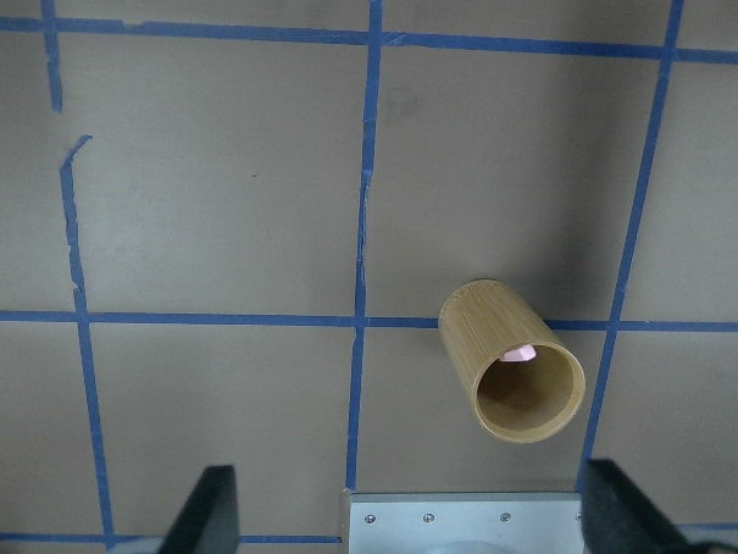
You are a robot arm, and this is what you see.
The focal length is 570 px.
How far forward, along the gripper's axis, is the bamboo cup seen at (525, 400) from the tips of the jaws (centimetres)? 28.0 centimetres
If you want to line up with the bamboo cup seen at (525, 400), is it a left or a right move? Right
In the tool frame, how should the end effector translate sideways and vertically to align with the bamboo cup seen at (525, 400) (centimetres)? Right: 11.4 centimetres / down: 7.7 centimetres
